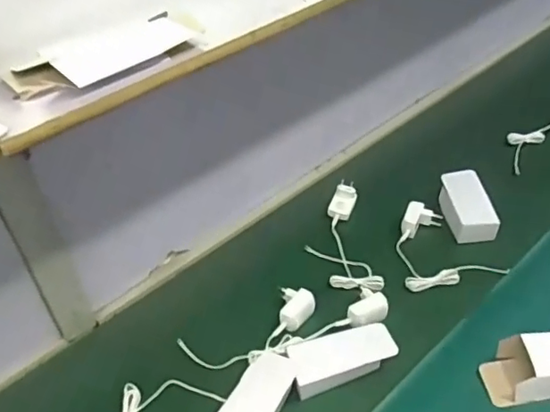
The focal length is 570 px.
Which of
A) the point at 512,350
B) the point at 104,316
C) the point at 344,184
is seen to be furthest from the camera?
the point at 344,184

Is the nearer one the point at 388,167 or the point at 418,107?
the point at 388,167

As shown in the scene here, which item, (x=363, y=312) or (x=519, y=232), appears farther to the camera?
(x=519, y=232)

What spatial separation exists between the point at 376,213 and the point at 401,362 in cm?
30.5

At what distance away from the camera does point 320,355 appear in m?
0.779

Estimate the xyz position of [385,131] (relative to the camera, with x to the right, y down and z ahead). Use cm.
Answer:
(24.4, -16.4, 124.6)

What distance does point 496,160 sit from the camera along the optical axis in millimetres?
1130

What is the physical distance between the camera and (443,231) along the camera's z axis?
99.6 cm

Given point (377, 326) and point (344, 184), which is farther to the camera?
point (344, 184)

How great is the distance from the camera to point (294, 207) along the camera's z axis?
1.047 m

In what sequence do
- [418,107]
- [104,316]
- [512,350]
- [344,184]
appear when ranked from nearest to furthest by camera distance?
[512,350], [104,316], [344,184], [418,107]

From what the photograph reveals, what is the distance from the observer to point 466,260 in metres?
0.939

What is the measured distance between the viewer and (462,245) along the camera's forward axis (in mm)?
970

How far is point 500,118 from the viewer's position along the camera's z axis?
123.1cm

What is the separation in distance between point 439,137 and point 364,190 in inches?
10.10

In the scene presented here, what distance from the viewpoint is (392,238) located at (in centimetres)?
97.7

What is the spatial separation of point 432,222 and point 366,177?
0.172 meters

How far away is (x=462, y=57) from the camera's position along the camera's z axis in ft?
4.559

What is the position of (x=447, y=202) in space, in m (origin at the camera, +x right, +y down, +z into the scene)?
(0.308, -0.006, 1.003)

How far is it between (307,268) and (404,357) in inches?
8.44

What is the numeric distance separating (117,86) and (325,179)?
63.8cm

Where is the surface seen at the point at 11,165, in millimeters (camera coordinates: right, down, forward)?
(-313, -48, 685)

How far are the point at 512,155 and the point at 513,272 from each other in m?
0.338
